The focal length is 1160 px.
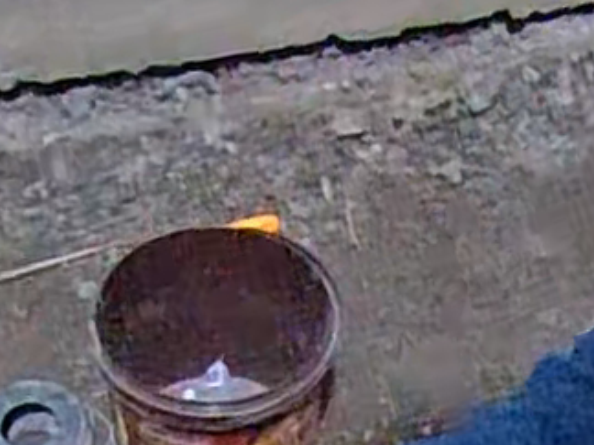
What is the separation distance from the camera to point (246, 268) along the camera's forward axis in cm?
82.4

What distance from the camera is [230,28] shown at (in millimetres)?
1054

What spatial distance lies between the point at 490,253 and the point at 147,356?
33.1 centimetres

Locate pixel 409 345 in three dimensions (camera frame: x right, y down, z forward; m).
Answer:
(0.089, 0.098, 0.927)

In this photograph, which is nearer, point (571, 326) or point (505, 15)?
point (571, 326)

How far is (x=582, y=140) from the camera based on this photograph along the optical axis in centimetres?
111.0

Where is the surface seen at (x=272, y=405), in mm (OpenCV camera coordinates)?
(-16, 114, 719)

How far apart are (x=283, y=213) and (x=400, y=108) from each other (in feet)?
0.534

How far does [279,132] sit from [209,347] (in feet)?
0.992

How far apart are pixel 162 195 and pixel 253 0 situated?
0.633 ft

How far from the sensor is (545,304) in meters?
0.959

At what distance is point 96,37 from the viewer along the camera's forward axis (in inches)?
39.96

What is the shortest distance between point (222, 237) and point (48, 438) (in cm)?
19.9

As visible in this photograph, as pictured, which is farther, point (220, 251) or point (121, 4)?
point (121, 4)

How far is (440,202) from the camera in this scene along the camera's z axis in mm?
1067

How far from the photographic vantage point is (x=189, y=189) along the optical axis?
106.2 cm

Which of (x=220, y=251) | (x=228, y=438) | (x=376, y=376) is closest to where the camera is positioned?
(x=228, y=438)

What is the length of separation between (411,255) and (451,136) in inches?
5.71

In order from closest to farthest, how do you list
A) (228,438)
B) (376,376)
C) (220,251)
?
(228,438) → (220,251) → (376,376)

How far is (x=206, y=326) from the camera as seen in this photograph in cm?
84.4

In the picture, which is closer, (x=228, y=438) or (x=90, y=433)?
(x=228, y=438)

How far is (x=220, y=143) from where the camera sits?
109.2cm

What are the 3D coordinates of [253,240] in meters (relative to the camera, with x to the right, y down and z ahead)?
(-0.031, 0.013, 0.819)
